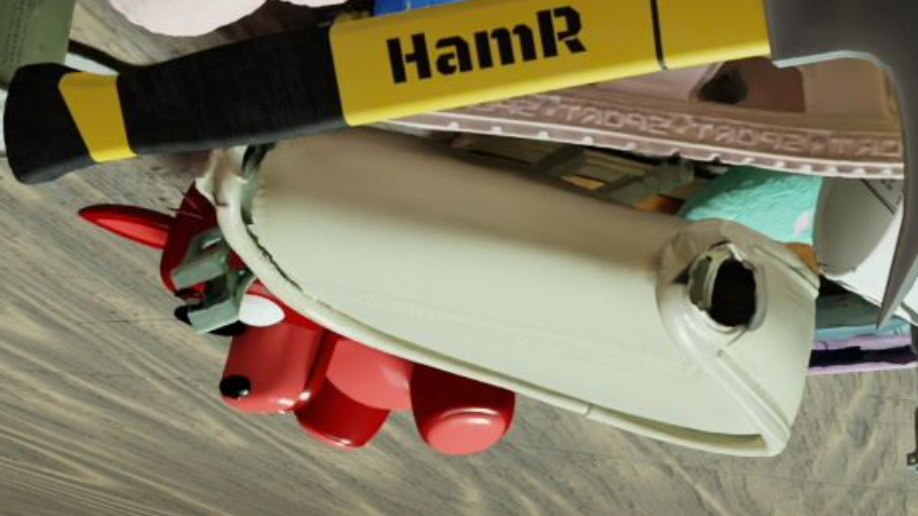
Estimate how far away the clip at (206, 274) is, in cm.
58.5
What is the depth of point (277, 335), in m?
0.676
